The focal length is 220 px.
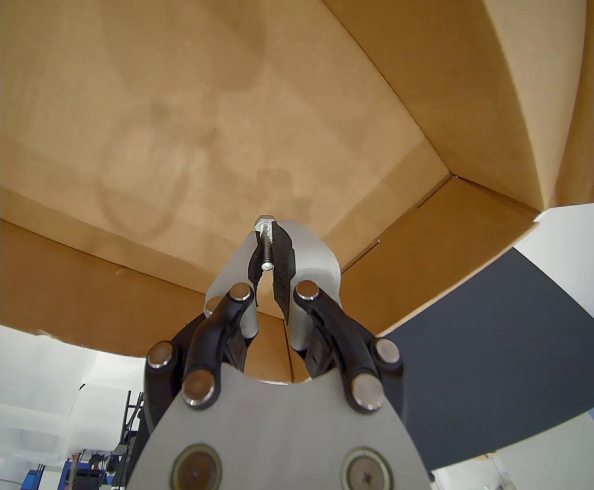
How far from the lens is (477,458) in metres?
0.53

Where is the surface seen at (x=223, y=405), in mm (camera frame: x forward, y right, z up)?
(54, -15, -42)

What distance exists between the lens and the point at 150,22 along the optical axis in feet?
0.30

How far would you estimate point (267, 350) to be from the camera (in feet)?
0.66

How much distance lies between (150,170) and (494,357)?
0.91 meters

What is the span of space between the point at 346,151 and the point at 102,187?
15.0 cm

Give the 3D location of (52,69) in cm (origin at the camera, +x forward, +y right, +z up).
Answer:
(9.4, -10.8, 7.7)

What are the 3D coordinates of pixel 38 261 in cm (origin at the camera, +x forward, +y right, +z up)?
(13.1, -15.3, -1.7)

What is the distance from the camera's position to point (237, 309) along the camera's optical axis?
0.265ft

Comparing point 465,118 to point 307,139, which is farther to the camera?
point 307,139

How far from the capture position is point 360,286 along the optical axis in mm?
184

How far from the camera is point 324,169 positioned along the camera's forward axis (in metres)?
0.14

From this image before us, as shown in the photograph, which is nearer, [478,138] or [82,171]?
[478,138]

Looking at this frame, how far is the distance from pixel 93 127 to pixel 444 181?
0.740 feet

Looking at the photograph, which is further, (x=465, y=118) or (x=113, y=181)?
(x=113, y=181)

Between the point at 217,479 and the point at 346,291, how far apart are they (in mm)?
165

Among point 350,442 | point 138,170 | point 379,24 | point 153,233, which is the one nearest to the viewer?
point 350,442

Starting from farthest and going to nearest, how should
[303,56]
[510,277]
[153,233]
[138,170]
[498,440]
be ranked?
1. [510,277]
2. [498,440]
3. [153,233]
4. [138,170]
5. [303,56]

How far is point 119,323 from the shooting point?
139mm

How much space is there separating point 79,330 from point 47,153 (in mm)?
100

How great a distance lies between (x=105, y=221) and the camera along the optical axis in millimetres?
144

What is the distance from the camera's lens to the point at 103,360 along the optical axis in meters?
0.26

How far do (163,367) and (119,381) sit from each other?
35.0 cm
